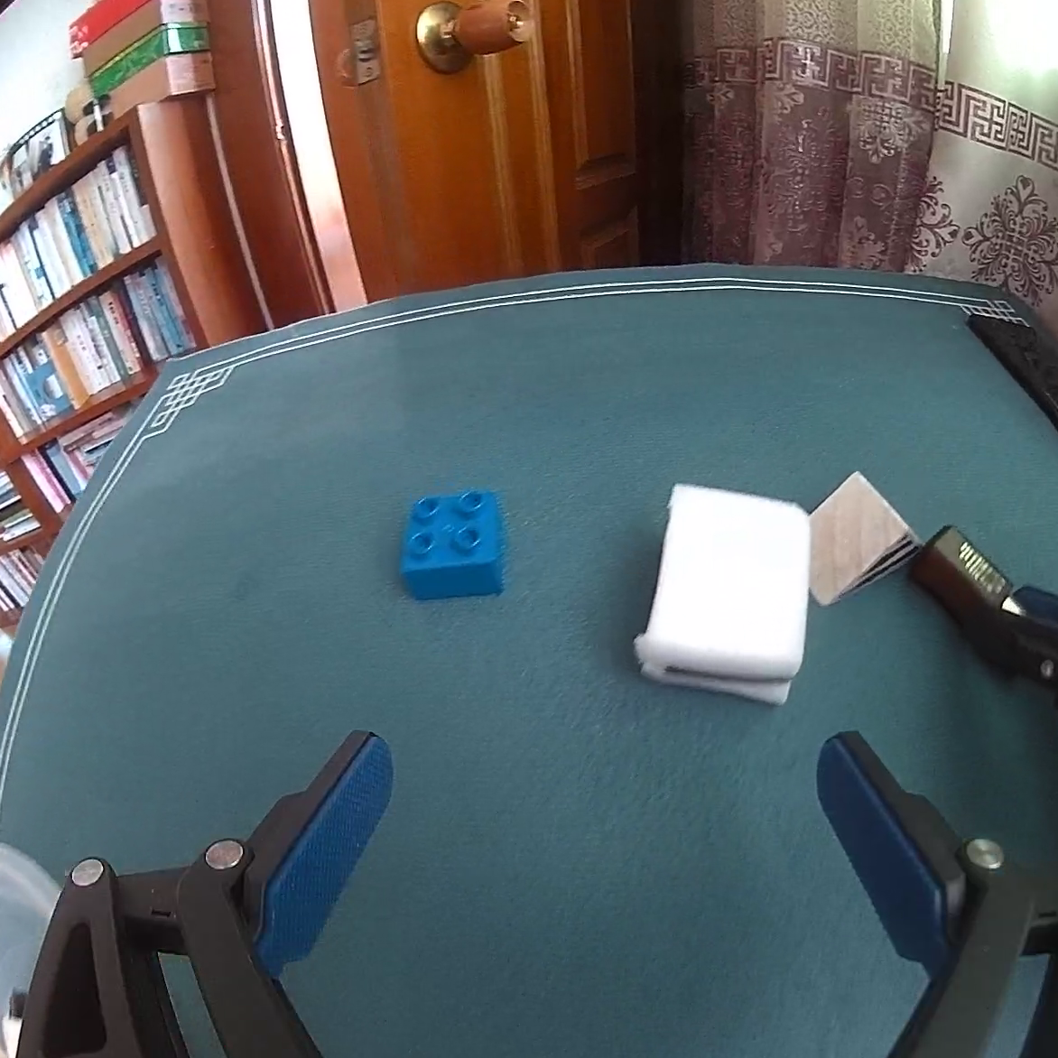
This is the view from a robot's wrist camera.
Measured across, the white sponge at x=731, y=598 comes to 4 cm.
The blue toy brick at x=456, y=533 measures 3 cm across.
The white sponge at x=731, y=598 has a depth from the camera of 15 cm.
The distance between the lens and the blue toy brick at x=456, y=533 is 17 cm.
